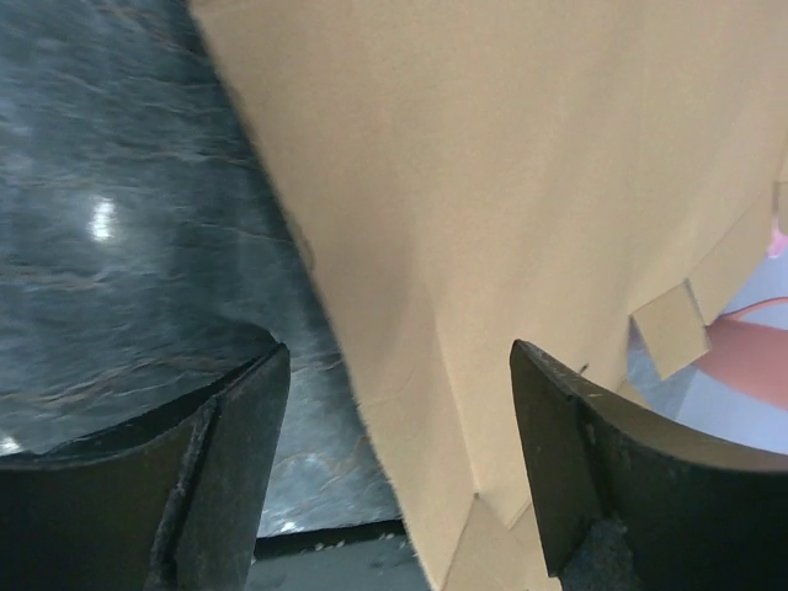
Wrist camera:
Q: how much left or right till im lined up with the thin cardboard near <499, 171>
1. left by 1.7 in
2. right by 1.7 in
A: 2
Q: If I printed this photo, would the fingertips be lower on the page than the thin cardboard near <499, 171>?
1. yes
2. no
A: 1
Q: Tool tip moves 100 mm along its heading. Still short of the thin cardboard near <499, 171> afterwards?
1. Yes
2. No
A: 2
